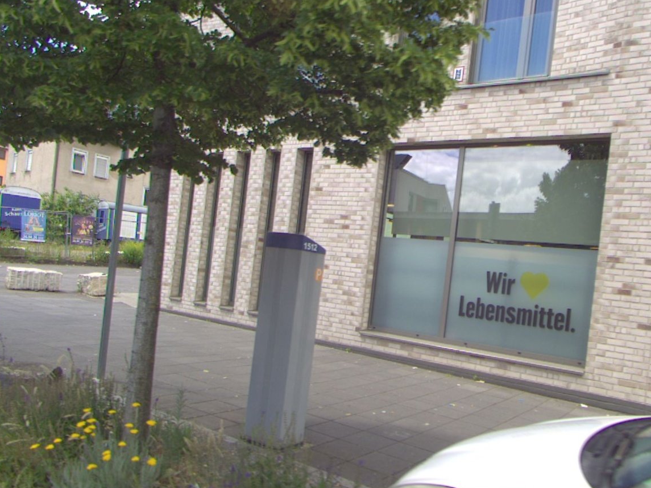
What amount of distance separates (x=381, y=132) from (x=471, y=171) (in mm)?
6229

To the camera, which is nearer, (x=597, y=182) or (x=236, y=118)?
(x=236, y=118)

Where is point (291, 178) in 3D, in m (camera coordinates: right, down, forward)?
(-0.63, -1.23, 11.38)

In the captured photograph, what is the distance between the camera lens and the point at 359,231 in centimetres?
1017

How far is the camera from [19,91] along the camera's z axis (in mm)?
3261

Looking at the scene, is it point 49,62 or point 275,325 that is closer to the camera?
point 49,62

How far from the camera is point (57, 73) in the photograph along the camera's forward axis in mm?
3127

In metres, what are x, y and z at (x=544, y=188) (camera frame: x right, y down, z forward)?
(3.42, -0.85, 8.50)

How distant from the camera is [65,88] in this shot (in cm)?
313

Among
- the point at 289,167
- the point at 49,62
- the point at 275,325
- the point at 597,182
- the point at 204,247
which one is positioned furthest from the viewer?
the point at 204,247

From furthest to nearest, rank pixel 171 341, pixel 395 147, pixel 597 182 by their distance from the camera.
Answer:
pixel 171 341
pixel 597 182
pixel 395 147

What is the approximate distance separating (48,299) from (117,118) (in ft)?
41.3

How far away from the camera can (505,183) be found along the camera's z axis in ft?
29.5

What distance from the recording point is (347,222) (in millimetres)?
10360

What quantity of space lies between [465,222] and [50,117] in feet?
24.0

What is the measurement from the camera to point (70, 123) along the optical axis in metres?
3.15

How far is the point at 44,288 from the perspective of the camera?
15475 millimetres

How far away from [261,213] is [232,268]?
147 cm

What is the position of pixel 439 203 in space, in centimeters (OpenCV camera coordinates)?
(199, -67, 969)

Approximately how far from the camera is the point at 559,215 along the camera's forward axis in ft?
27.4

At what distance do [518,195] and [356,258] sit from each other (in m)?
3.05

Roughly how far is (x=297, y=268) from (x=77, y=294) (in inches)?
512

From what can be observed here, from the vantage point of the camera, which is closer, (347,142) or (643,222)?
(347,142)
